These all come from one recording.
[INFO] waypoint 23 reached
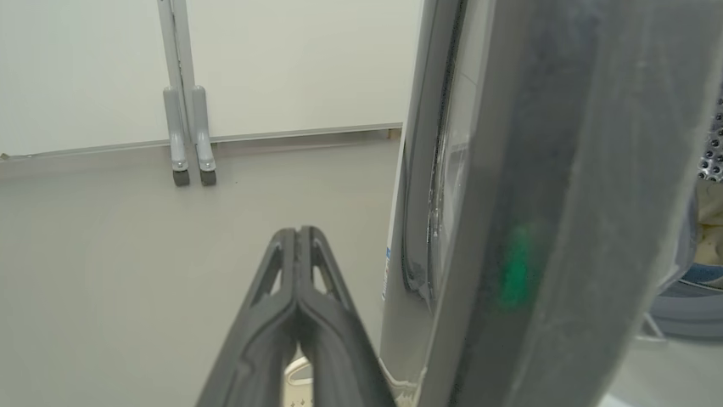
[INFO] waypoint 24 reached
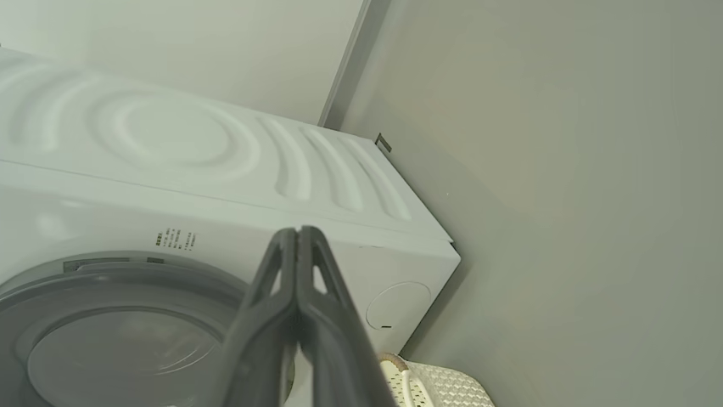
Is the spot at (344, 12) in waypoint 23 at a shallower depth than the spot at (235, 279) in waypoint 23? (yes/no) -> No
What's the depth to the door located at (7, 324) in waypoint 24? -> Looks like 46.0 cm.
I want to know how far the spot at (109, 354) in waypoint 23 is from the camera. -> Approximately 62.6 cm.
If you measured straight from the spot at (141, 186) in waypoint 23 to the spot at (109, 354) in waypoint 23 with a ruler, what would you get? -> Approximately 56.9 cm.
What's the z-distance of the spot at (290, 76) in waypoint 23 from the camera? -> It's roughly 122.9 cm from the lens.
